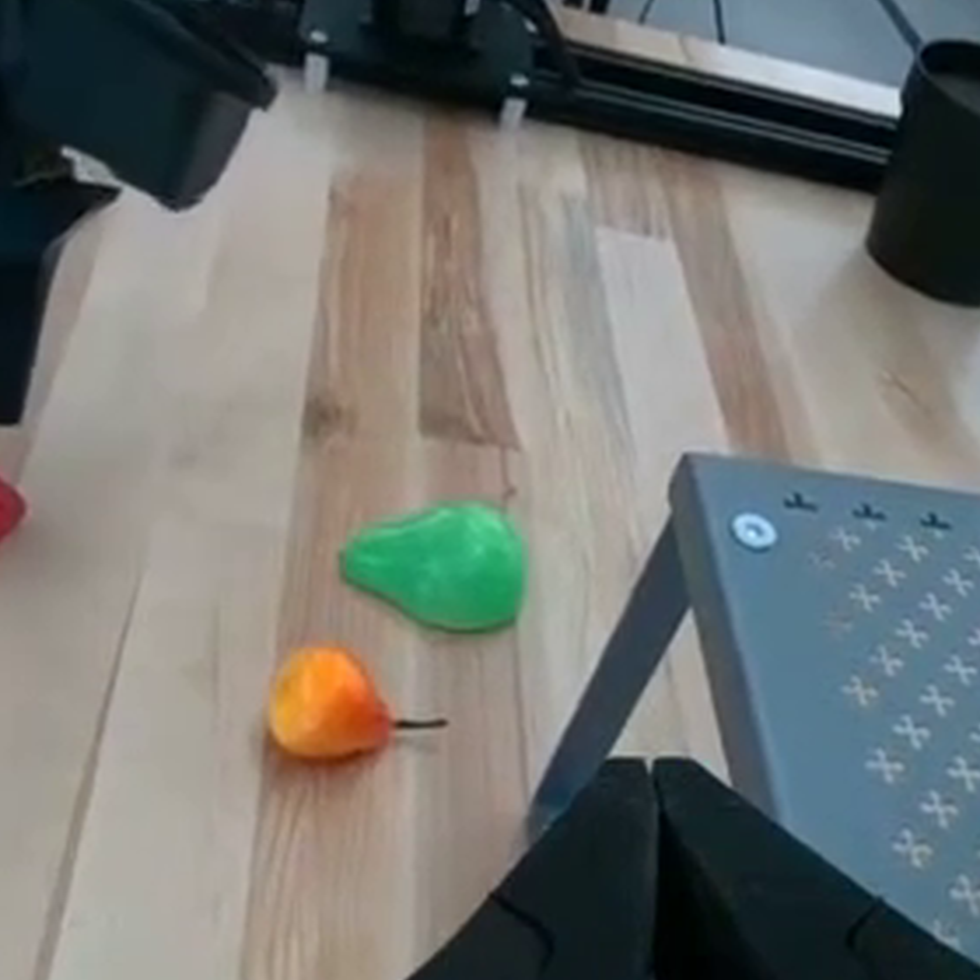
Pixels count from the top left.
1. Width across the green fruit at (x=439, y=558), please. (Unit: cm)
The green fruit at (x=439, y=558): about 3.8 cm.
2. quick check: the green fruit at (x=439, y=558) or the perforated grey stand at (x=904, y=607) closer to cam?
The perforated grey stand sits closer.
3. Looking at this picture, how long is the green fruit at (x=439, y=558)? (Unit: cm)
6.0 cm, roughly.
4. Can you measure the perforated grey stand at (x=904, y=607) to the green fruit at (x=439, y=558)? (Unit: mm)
Approximately 180 mm.
